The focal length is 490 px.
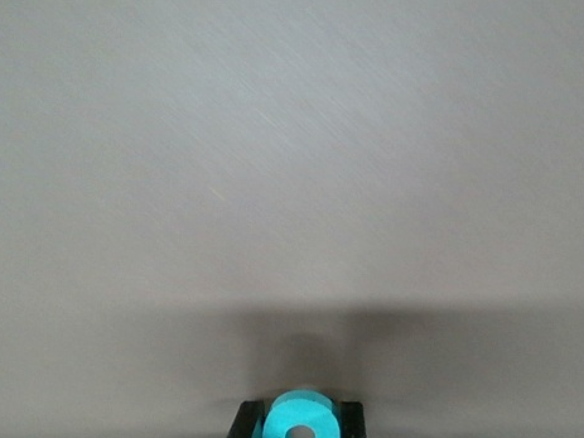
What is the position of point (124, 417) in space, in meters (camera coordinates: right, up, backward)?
(-0.056, -0.067, -0.166)

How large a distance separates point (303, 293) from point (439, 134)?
2.66 inches

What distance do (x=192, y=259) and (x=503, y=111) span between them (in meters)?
0.111

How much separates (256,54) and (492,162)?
83 millimetres

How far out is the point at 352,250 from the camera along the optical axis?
158mm

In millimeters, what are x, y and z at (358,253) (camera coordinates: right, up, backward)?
(22, -11, -158)

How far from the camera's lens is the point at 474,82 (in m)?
0.154

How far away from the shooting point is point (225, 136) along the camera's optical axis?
6.36 inches

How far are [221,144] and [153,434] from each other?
0.100m

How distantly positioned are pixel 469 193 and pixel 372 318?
0.168 ft

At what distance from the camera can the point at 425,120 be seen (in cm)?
15.5

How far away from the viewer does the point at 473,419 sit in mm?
154

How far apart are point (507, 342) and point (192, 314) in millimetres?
104

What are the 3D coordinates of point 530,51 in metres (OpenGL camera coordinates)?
(0.076, 0.053, -0.152)

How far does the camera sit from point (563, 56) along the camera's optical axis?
151 mm

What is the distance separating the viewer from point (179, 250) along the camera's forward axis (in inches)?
6.43

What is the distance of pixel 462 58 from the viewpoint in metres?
0.154

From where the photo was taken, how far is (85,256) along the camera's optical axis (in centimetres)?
16.6
